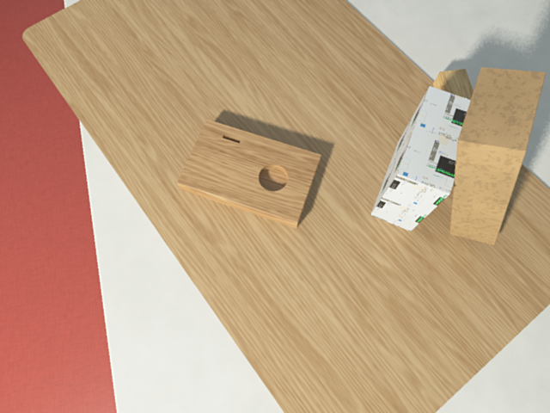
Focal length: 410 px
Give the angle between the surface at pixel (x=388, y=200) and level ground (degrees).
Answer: 90
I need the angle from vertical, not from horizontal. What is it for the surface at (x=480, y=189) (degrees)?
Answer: 0
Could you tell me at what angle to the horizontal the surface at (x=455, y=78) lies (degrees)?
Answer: 0
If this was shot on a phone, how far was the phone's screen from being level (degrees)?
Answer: 20
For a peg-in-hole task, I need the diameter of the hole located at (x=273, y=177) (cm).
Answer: 3.2
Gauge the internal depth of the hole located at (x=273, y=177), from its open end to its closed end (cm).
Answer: 1.2
